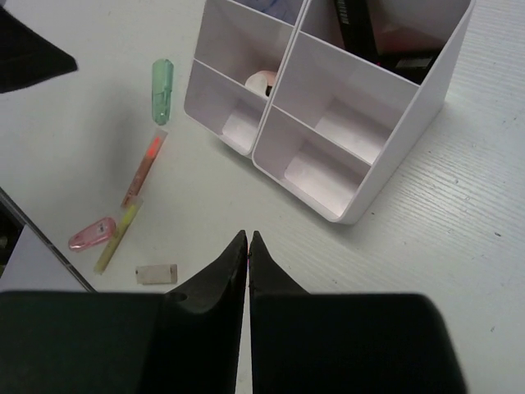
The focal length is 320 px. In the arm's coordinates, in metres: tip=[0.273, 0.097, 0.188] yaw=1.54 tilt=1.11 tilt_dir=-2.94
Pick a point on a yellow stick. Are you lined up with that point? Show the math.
Yellow stick: pixel (135, 203)
Where the gripper would land if it went straight down: (332, 248)
Error right in the picture ≈ -0.253 m
Error up in the picture ≈ 0.059 m
Picture right, in the arm's axes = (cos(yaw), sin(yaw)) = (cos(1.54), sin(1.54)) = (0.031, 1.000)
Picture up, in the arm's axes = (-sin(yaw), cos(yaw)) = (-1.000, 0.031)
Move = error right × picture right + error up × picture up = -0.253 × (0.031, 1.000) + 0.059 × (-1.000, 0.031) = (-0.067, -0.251) m
New position = tip + move = (0.273, 0.097) + (-0.067, -0.251) = (0.206, -0.154) m
Length of the move = √((-0.067)² + (-0.251)²) = 0.260 m
Lined up (within 0.02 m)? 0.260 ≥ 0.02, so no
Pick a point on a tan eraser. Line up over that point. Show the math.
Tan eraser: pixel (148, 274)
Where the gripper would land if it went straight down: (332, 248)
Error right in the picture ≈ -0.220 m
Error up in the picture ≈ -0.031 m
Picture right, in the arm's axes = (cos(yaw), sin(yaw)) = (cos(1.54), sin(1.54)) = (0.031, 1.000)
Picture up, in the arm's axes = (-sin(yaw), cos(yaw)) = (-1.000, 0.031)
Move = error right × picture right + error up × picture up = -0.220 × (0.031, 1.000) + (-0.031) × (-1.000, 0.031) = (0.024, -0.221) m
New position = tip + move = (0.273, 0.097) + (0.024, -0.221) = (0.297, -0.124) m
Length of the move = √(0.024² + (-0.221)²) = 0.222 m
Already lined up (within 0.02 m)? 0.222 ≥ 0.02, so no
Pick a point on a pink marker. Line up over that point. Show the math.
Pink marker: pixel (97, 233)
Where the gripper would land if it went straight down: (332, 248)
Error right in the picture ≈ -0.311 m
Error up in the picture ≈ 0.020 m
Picture right, in the arm's axes = (cos(yaw), sin(yaw)) = (cos(1.54), sin(1.54)) = (0.031, 1.000)
Picture up, in the arm's axes = (-sin(yaw), cos(yaw)) = (-1.000, 0.031)
Move = error right × picture right + error up × picture up = -0.311 × (0.031, 1.000) + 0.020 × (-1.000, 0.031) = (-0.030, -0.310) m
New position = tip + move = (0.273, 0.097) + (-0.030, -0.310) = (0.243, -0.213) m
Length of the move = √((-0.030)² + (-0.310)²) = 0.311 m
Already lined up (within 0.02 m)? 0.311 ≥ 0.02, so no
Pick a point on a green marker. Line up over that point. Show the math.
Green marker: pixel (162, 67)
Where the gripper would land if it went straight down: (332, 248)
Error right in the picture ≈ -0.209 m
Error up in the picture ≈ 0.233 m
Picture right, in the arm's axes = (cos(yaw), sin(yaw)) = (cos(1.54), sin(1.54)) = (0.031, 1.000)
Picture up, in the arm's axes = (-sin(yaw), cos(yaw)) = (-1.000, 0.031)
Move = error right × picture right + error up × picture up = -0.209 × (0.031, 1.000) + 0.233 × (-1.000, 0.031) = (-0.239, -0.202) m
New position = tip + move = (0.273, 0.097) + (-0.239, -0.202) = (0.034, -0.105) m
Length of the move = √((-0.239)² + (-0.202)²) = 0.313 m
Already lined up (within 0.02 m)? 0.313 ≥ 0.02, so no
